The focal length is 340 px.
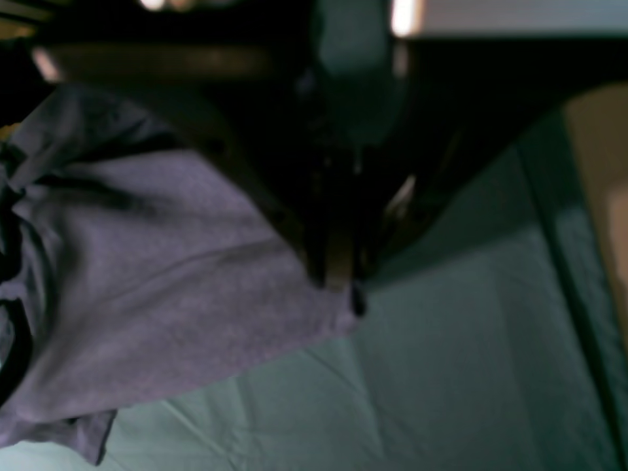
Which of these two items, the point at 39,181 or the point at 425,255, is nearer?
the point at 425,255

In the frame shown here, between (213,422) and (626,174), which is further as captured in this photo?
(213,422)

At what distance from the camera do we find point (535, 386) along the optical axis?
0.209 meters

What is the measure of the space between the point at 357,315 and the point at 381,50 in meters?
0.194

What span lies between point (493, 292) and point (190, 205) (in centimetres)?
25.0

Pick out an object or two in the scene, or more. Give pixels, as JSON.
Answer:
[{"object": "T-shirt", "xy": [147, 275]}]

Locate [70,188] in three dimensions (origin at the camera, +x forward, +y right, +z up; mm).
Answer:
(383, -244, 48)

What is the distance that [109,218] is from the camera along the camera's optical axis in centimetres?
35.5

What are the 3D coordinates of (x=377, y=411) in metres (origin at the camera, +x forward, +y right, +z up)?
(0.272, 0.050, -0.142)

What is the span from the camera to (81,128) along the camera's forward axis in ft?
1.219

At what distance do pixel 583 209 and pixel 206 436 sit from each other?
0.395m

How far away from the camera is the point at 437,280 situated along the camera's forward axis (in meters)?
0.232

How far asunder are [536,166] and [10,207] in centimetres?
54.9

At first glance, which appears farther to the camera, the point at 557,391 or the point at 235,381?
the point at 235,381

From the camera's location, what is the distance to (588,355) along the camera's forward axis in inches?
7.58

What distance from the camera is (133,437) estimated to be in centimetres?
43.8

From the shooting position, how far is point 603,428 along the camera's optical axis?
19.3 cm

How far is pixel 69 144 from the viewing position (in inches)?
15.02
